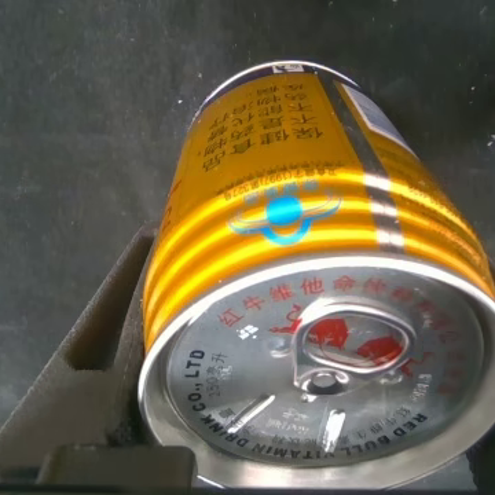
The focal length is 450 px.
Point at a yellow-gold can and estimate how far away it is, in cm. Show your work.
Location: (334, 363)
Opposite edges: (147, 272), (491, 277)
Size in the image = √((491 − 147)² + (277 − 272)²) = 344 px
True size ≈ 5.7 cm
Distance = focal length × true size / size in the image = 450 × 5.7 / 344 = 7.5 cm
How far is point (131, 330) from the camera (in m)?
0.083
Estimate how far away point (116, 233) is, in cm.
14.5
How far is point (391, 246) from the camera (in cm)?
6.2
